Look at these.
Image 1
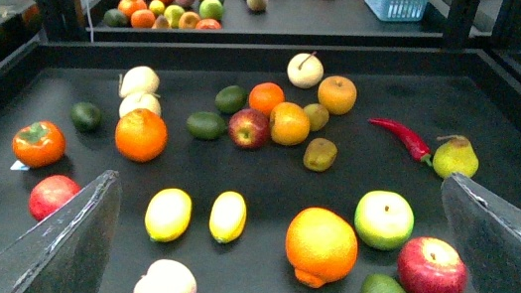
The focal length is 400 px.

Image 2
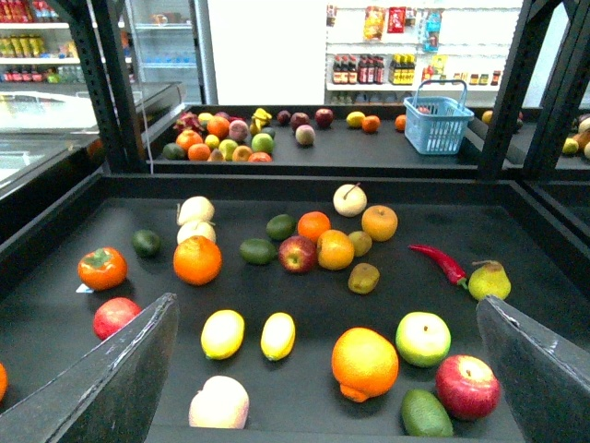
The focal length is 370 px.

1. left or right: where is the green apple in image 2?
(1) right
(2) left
1
